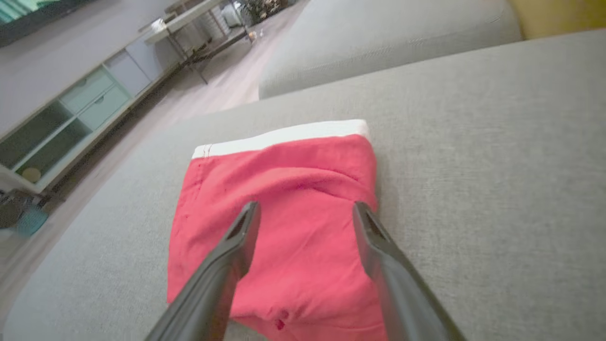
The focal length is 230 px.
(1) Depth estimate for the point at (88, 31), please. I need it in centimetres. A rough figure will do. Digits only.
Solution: 187
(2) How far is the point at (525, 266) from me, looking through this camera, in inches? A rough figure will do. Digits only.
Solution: 5
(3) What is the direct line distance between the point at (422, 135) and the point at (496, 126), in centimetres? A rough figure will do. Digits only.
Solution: 6
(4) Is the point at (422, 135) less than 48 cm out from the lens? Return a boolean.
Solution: true
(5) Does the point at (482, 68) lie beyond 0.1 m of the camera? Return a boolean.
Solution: true
